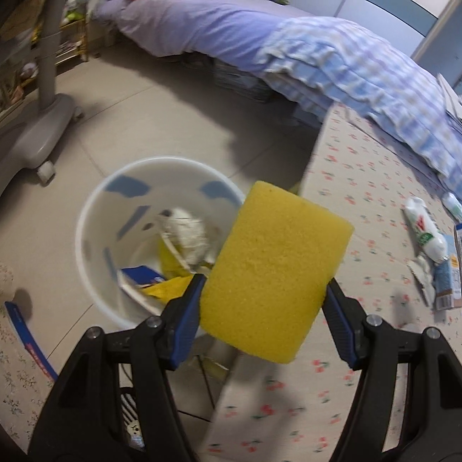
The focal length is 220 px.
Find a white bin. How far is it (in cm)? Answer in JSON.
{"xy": [116, 235], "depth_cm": 24.2}
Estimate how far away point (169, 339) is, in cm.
6.6
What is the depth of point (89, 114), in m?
0.562
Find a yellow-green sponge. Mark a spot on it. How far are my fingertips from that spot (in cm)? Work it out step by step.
Where the fingertips would meet: pixel (262, 280), depth ≈ 13.1 cm
Yellow-green sponge: pixel (263, 295), depth ≈ 10.0 cm
Forward = object depth − fingertip depth = 10.0 − 13.1 = -3.1 cm
Right of the fingertips ≈ 0.0 cm
Down from the fingertips ≈ -0.1 cm
Total distance = √(forward² + right² + down²) = √((-3.1)² + 0.0² + (-0.1)²) = 3.1 cm
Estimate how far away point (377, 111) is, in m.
0.361
